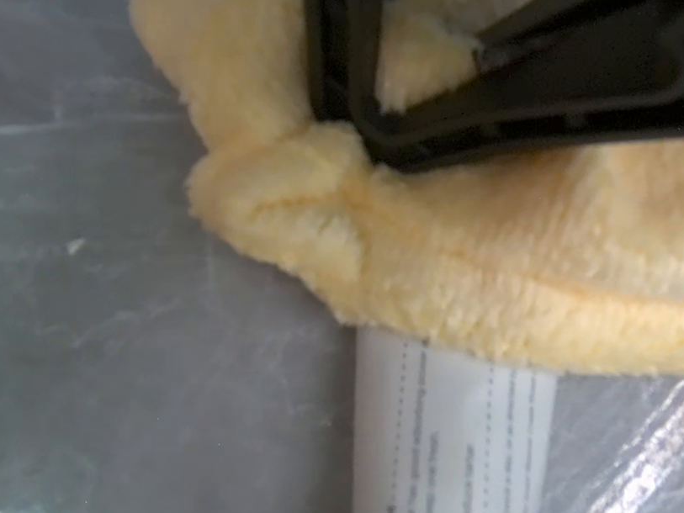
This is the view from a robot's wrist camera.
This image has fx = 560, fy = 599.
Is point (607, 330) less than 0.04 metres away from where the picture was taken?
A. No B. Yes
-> A. No
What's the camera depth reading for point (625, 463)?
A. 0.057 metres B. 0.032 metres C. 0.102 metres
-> C. 0.102 metres
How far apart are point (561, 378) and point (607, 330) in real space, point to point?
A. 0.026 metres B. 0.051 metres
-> A. 0.026 metres
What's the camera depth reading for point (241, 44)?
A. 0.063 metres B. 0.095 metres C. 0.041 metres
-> B. 0.095 metres
